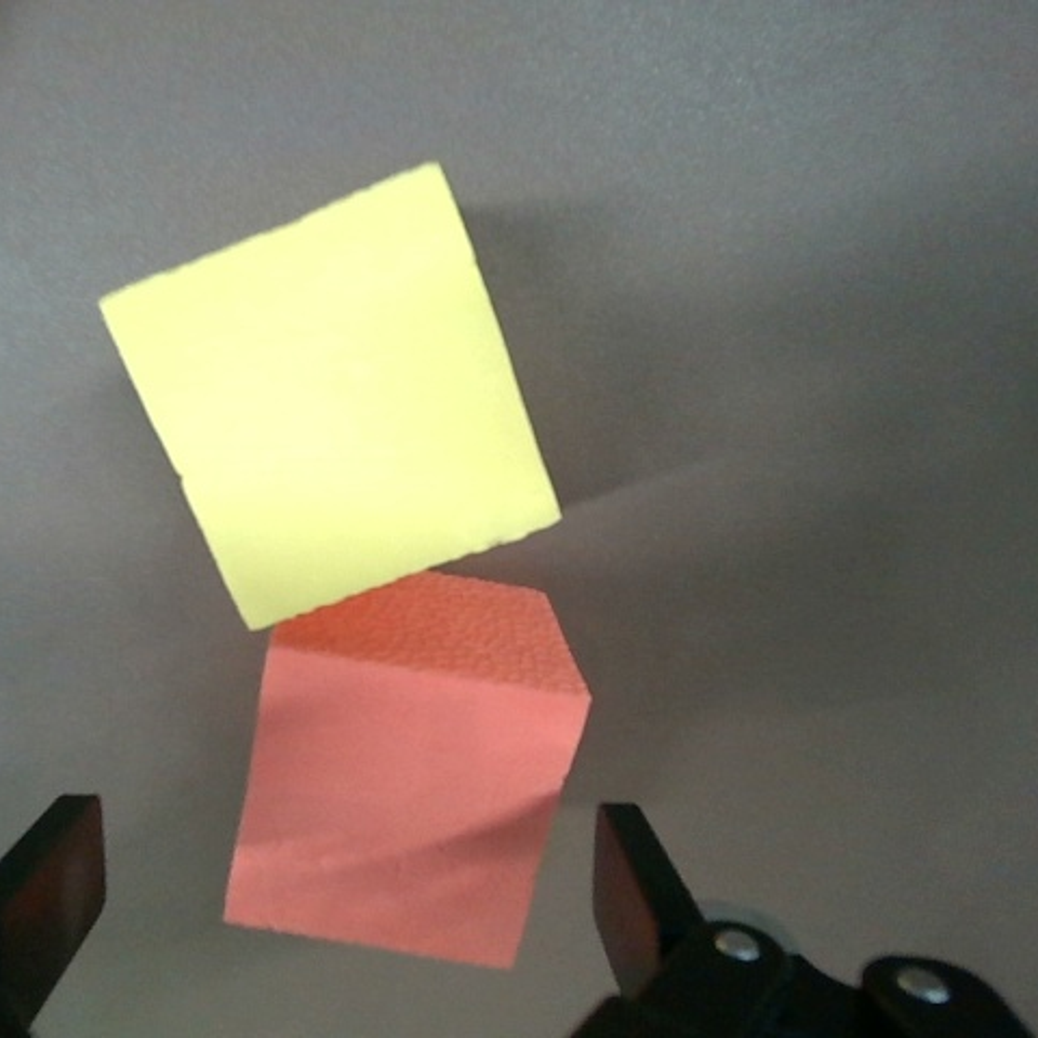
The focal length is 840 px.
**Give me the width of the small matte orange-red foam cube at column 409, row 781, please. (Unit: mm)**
57 mm

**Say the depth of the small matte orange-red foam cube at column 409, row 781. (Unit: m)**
0.154 m

